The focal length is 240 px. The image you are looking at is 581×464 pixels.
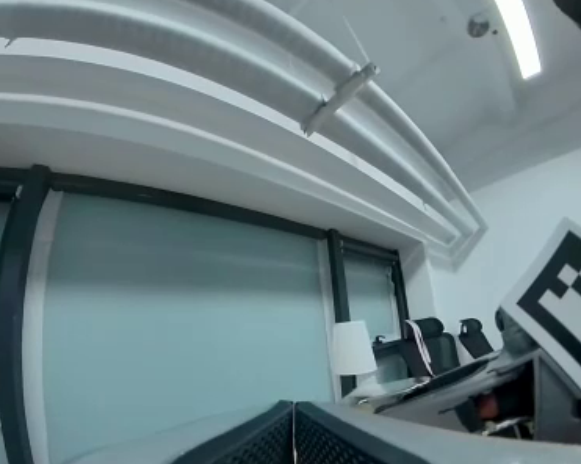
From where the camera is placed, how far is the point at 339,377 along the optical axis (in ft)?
4.147

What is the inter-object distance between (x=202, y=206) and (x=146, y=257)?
370 millimetres

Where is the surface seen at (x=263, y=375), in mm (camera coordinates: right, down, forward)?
(-140, 718, 1043)

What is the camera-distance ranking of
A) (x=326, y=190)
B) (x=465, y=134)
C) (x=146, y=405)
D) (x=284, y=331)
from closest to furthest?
(x=146, y=405) < (x=284, y=331) < (x=326, y=190) < (x=465, y=134)

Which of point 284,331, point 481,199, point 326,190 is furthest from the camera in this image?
point 481,199

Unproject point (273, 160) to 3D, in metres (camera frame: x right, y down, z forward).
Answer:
(-0.083, -0.349, 1.169)

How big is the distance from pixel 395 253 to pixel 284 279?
4.060 feet

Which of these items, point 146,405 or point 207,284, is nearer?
point 146,405

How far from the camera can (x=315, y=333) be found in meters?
1.337

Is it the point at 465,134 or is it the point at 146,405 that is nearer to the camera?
the point at 146,405

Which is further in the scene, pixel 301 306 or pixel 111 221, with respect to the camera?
pixel 301 306

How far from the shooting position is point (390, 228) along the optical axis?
165.7 cm

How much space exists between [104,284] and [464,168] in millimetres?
3571

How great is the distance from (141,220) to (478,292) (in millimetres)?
3046

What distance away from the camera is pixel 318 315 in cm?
140.4

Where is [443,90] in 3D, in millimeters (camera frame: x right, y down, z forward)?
(1564, -1567, 2162)

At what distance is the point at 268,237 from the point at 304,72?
88.3 cm

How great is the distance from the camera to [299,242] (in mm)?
1542

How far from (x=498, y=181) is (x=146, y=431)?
12.019 feet

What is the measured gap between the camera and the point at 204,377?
885 millimetres

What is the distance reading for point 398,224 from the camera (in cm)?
176.1

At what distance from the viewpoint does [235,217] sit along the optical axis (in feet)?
4.159

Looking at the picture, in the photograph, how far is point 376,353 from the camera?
151.9 centimetres
